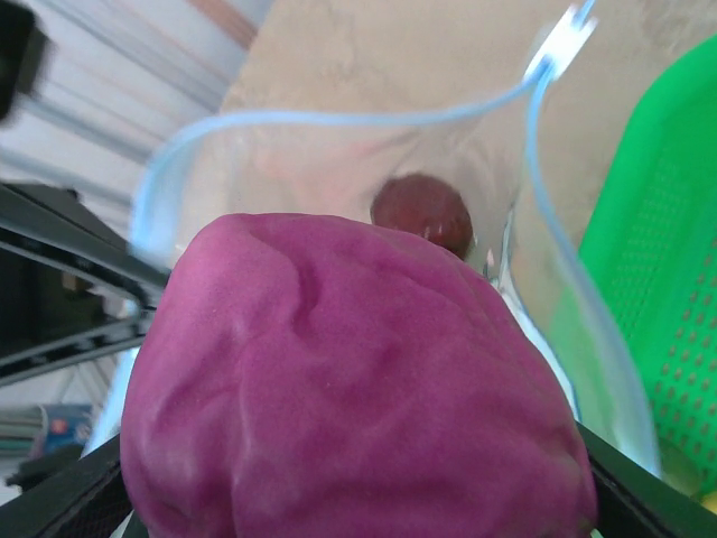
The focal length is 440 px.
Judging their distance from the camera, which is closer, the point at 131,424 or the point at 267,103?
the point at 131,424

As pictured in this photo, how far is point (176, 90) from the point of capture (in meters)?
0.614

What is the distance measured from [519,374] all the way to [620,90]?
327 mm

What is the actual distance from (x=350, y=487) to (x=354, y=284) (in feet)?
0.108

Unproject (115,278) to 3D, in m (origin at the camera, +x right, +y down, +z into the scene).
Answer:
(-0.080, 0.004, 0.147)

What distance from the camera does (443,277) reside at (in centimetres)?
8.5

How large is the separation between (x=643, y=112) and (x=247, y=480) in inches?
9.68

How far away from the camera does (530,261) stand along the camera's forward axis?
0.326 metres

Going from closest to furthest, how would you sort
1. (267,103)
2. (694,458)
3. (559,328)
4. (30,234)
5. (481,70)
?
1. (30,234)
2. (694,458)
3. (559,328)
4. (481,70)
5. (267,103)

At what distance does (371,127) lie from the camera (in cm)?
44.4

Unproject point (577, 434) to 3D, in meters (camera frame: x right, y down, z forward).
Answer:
(0.038, 0.029, 0.075)

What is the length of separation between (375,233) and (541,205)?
28.0 centimetres

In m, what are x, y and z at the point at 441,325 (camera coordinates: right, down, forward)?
(0.015, 0.010, 0.077)

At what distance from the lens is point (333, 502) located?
0.061 metres

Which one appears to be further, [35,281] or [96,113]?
[96,113]

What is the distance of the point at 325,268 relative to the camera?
82 mm

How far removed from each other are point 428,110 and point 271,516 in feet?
1.312

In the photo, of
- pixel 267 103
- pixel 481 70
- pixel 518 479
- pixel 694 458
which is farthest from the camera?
pixel 267 103

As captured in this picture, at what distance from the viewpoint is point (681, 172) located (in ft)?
0.753

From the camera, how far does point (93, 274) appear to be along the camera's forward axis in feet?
0.470

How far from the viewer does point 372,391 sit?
0.069 meters

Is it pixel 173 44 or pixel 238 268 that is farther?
pixel 173 44

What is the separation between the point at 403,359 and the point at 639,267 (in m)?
0.215
